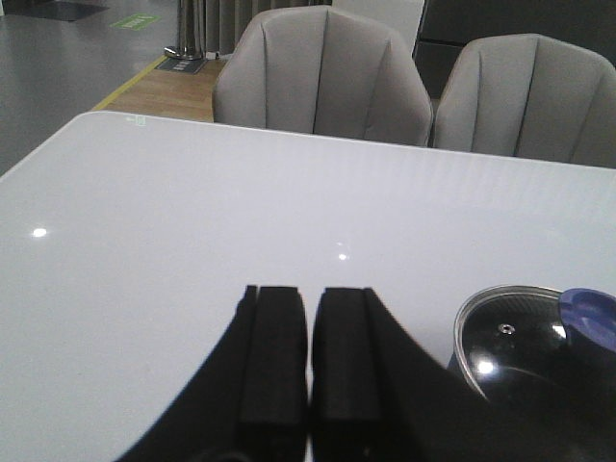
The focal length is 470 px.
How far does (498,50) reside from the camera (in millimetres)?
1104

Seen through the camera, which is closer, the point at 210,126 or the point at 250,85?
the point at 210,126

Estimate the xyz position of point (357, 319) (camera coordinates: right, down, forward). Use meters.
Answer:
(0.011, 0.024, 0.102)

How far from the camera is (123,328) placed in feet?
1.424

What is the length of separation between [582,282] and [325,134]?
70.1cm

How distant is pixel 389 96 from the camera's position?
106.6 centimetres

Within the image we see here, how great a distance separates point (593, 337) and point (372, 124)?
2.790 ft

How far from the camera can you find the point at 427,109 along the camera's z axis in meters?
1.035

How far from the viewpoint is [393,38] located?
1086mm

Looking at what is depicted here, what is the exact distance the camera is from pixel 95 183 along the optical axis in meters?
0.624

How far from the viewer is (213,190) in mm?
662

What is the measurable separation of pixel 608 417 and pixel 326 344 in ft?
0.966

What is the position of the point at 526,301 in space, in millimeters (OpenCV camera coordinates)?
(186, 79, 406)

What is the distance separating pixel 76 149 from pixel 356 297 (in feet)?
2.217

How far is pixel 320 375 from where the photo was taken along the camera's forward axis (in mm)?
87

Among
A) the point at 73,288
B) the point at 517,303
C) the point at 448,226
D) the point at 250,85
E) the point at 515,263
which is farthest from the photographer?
the point at 250,85

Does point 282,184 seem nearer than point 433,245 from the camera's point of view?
No

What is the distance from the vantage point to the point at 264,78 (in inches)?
41.99

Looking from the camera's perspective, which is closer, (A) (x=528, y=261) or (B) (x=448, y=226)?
(A) (x=528, y=261)

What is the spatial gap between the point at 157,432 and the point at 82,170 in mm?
646

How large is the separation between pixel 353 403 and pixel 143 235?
51.7 cm

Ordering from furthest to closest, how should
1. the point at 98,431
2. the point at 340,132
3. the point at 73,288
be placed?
the point at 340,132 > the point at 73,288 > the point at 98,431

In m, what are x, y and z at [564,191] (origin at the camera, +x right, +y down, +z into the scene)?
(0.424, -0.031, 0.789)
